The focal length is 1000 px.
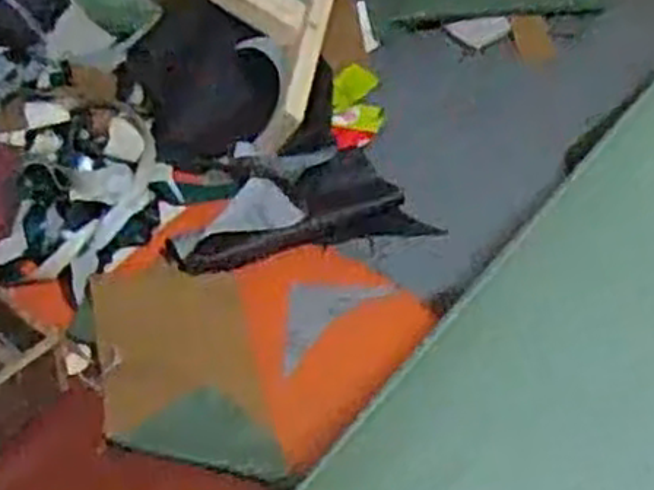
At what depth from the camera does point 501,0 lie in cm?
148.5

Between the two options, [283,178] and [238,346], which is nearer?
[238,346]

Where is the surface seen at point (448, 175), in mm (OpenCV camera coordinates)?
(151, -86, 1227)

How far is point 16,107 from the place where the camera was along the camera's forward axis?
3.767 feet

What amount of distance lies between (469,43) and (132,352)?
696 mm

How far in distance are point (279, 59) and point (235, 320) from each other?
1.260 ft

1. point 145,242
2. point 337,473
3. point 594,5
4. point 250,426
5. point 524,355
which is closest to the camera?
point 337,473

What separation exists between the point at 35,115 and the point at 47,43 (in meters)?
0.12

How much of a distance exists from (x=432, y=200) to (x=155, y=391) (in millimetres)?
408

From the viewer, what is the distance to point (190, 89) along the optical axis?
123.2 centimetres

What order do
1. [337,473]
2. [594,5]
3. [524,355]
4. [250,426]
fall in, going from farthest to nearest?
1. [594,5]
2. [250,426]
3. [524,355]
4. [337,473]

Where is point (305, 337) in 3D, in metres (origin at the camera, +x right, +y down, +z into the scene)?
(-0.022, 0.099, 1.072)

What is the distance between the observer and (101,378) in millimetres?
1000

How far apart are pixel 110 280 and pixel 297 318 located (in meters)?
0.20

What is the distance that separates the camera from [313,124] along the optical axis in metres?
1.21

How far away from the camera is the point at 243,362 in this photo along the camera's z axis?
1.03 meters

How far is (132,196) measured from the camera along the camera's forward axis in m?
1.16

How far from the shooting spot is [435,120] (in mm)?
1300

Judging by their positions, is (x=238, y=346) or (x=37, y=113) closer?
(x=238, y=346)

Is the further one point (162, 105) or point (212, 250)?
point (162, 105)

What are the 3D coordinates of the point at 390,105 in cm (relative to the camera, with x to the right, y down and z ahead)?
(8.4, -18.3, 130.7)

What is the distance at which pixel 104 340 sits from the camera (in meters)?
1.02

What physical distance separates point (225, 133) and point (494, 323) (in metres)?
0.88
